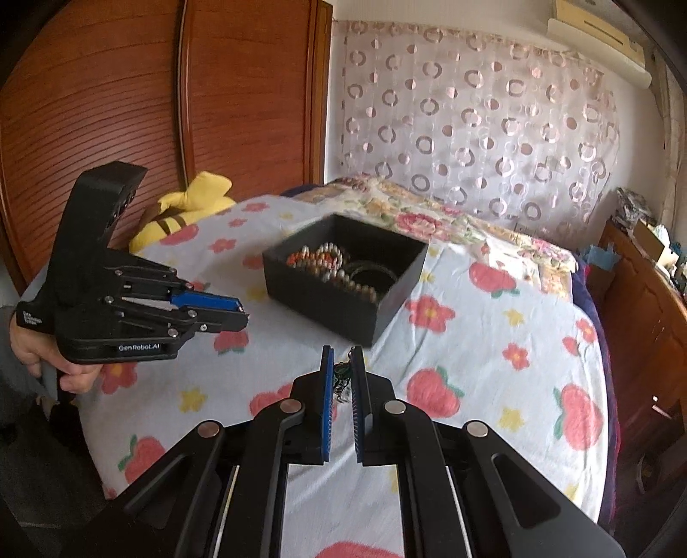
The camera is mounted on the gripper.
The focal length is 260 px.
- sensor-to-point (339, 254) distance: 0.31 metres
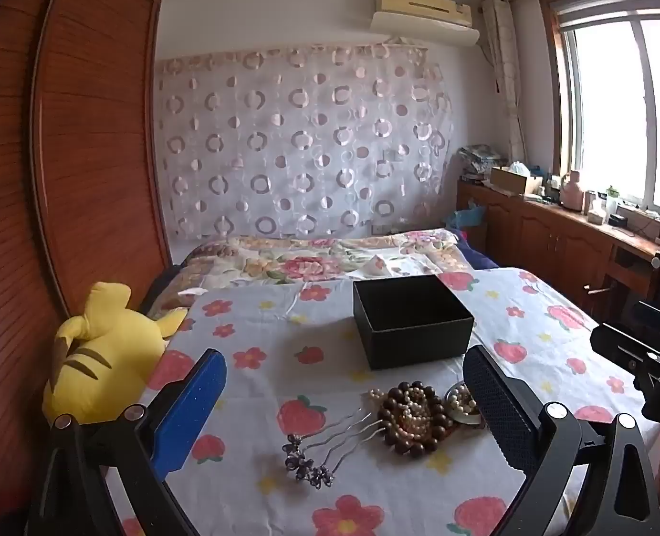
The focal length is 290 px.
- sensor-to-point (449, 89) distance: 1.92 metres
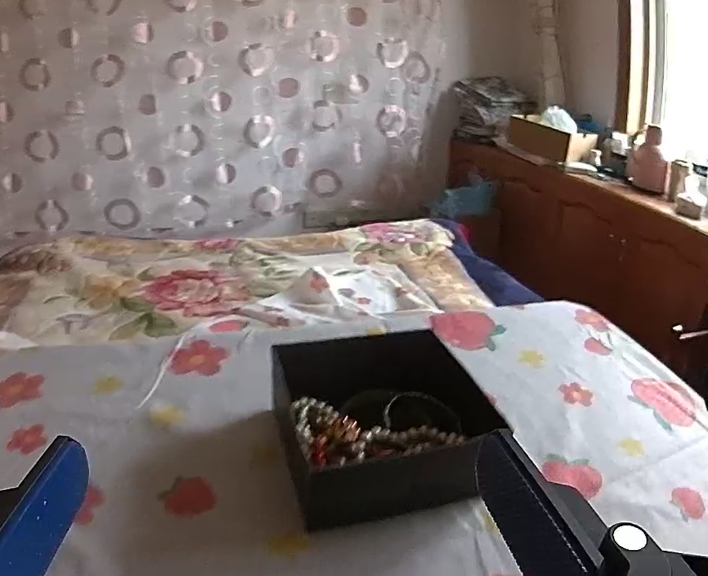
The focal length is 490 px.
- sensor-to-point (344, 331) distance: 0.47 metres
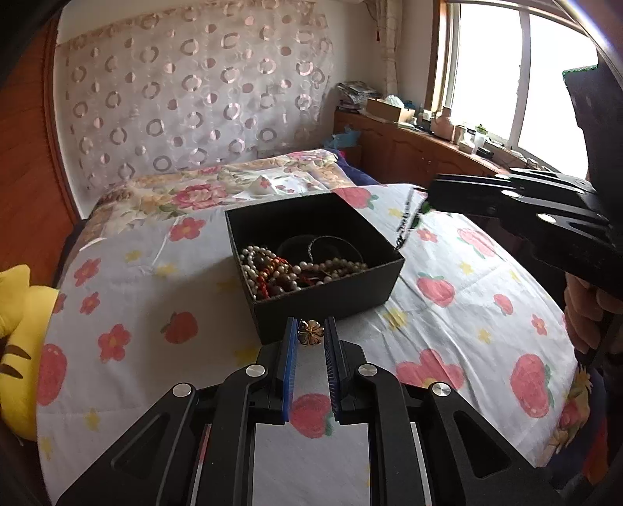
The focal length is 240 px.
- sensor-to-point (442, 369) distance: 0.17 metres
